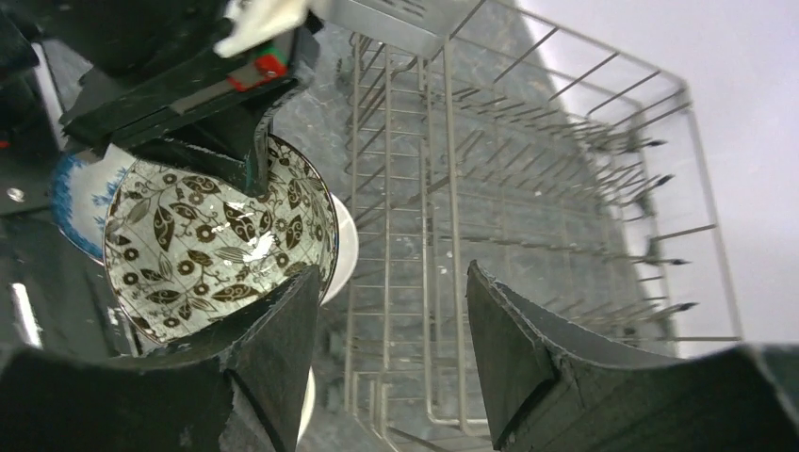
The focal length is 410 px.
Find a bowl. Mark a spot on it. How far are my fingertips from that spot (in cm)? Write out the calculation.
Where the fingertips would meet: pixel (393, 273), depth ≈ 15.0 cm
Bowl: pixel (206, 245), depth ≈ 24.1 cm
Ahead = object depth − fingertip depth = 24.1 − 15.0 = 9.1 cm
Right of the fingertips ≈ -11.2 cm
Down from the fingertips ≈ -0.6 cm
Distance = √(ahead² + right² + down²) = √(9.1² + (-11.2)² + (-0.6)²) = 14.4 cm
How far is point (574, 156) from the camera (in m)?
0.697
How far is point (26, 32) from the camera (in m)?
0.285
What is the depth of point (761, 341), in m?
0.602
